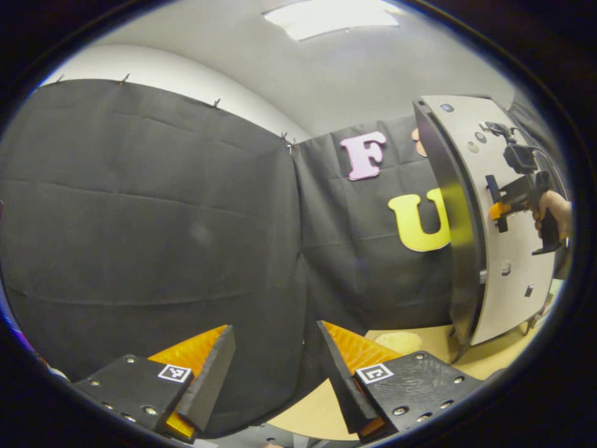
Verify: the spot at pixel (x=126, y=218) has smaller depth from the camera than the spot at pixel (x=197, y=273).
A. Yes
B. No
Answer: A. Yes
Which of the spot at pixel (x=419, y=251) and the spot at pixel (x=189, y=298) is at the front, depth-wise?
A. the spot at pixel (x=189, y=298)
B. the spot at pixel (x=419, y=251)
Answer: A. the spot at pixel (x=189, y=298)
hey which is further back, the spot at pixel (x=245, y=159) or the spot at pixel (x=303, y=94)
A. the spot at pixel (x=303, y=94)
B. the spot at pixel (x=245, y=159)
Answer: A. the spot at pixel (x=303, y=94)
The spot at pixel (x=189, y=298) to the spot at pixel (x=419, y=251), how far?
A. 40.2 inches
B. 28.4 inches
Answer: A. 40.2 inches
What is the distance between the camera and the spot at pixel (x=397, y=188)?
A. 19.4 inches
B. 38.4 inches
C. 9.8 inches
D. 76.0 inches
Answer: B. 38.4 inches
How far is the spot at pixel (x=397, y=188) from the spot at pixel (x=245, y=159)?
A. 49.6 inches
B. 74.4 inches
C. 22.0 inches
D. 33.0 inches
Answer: D. 33.0 inches
